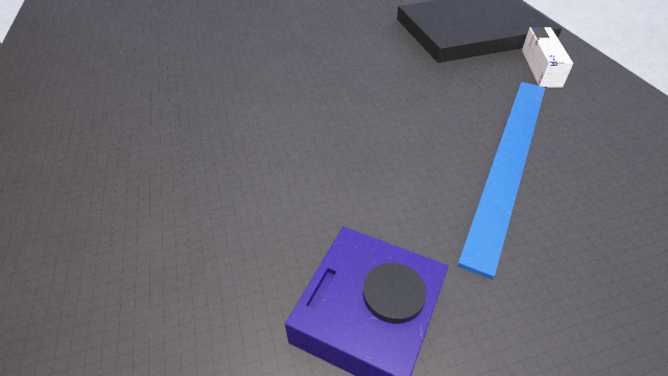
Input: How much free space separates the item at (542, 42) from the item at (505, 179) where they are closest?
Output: approx. 0.5 centimeters
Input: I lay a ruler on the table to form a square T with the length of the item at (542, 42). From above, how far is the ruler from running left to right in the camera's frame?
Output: approx. 5 degrees
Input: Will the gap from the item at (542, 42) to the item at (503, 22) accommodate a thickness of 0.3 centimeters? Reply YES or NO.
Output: YES
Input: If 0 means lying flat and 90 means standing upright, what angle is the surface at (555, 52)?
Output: approx. 0 degrees
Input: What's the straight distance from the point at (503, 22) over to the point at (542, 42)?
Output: approx. 8.4 centimeters
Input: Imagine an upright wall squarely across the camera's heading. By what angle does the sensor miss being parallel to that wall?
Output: approx. 46 degrees
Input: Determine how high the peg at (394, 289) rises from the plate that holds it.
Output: approx. 0.7 centimeters
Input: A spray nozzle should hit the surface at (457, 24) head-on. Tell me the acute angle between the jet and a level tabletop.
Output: approx. 90 degrees
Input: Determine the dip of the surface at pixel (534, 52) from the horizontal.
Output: approx. 90 degrees
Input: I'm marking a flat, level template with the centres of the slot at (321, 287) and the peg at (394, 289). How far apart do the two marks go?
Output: approx. 4.8 centimeters
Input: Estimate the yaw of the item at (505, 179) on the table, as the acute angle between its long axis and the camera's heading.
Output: approx. 27 degrees
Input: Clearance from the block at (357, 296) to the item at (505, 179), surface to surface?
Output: approx. 2.3 centimeters
